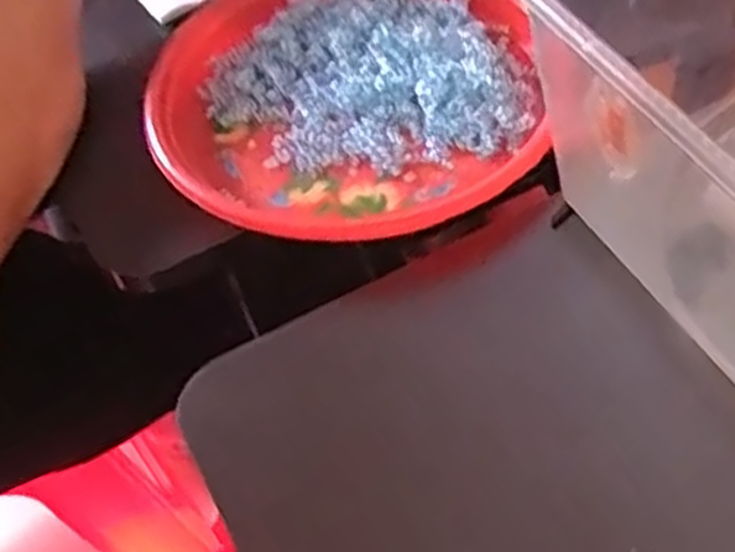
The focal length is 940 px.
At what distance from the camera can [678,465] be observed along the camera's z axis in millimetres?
568

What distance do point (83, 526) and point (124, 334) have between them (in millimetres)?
382

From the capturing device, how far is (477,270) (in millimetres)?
499

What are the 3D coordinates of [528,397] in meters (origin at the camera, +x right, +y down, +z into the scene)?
(0.096, 0.072, 0.545)

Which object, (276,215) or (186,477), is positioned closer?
(276,215)

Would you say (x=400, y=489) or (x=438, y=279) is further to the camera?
(x=400, y=489)

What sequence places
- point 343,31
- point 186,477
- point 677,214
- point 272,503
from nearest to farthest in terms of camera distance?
1. point 677,214
2. point 272,503
3. point 343,31
4. point 186,477

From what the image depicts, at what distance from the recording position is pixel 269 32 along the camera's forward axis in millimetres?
615

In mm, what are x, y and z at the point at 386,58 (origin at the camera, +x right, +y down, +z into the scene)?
(13, -129, 569)

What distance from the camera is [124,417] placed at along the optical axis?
0.773 m

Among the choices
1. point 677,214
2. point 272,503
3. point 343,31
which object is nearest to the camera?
point 677,214

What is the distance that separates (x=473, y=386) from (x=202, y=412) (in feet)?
0.497

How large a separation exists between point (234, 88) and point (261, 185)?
3.29 inches

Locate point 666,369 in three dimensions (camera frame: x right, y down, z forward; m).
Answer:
(0.180, 0.056, 0.546)

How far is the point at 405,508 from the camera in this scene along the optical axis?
558 millimetres

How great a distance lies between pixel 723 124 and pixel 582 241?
109 mm

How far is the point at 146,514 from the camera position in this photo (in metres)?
1.025

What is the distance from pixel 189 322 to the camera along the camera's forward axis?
709 millimetres

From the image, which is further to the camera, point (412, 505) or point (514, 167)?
point (412, 505)

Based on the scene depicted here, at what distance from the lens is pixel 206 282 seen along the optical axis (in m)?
0.677

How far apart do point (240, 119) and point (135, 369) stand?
0.773 feet

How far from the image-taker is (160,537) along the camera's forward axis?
1056mm

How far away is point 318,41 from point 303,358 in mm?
217
